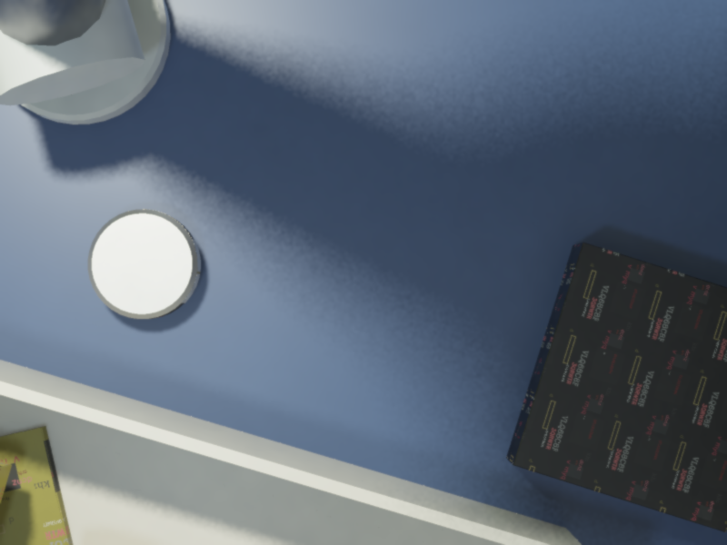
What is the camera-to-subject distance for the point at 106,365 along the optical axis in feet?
4.614

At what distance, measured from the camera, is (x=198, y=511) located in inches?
55.15

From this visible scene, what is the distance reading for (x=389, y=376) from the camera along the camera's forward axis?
4.613 ft

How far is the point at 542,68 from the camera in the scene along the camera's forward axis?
1.411 meters

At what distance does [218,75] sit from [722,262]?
16.70 inches

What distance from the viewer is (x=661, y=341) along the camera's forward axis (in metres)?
1.338

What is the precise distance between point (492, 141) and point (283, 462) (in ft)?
1.066

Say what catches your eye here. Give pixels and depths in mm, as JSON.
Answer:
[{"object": "can", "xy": [144, 264], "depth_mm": 1373}]

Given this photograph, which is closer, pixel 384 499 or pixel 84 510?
pixel 384 499

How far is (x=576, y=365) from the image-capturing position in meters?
1.337

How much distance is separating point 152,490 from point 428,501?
0.243 metres

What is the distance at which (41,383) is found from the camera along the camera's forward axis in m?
1.308

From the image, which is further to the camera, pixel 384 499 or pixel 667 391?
pixel 667 391

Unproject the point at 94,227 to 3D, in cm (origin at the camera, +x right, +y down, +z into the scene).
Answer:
(-21.2, -3.6, 140.9)

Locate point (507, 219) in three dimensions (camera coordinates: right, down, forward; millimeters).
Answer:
(114, -42, 1409)

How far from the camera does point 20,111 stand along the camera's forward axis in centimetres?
141.1

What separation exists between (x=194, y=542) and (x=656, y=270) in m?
0.416
